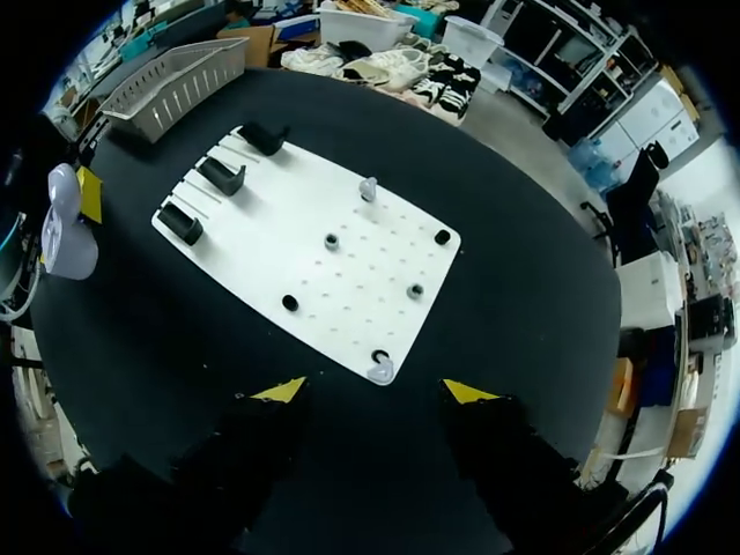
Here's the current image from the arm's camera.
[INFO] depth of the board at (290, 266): 19.2 centimetres.
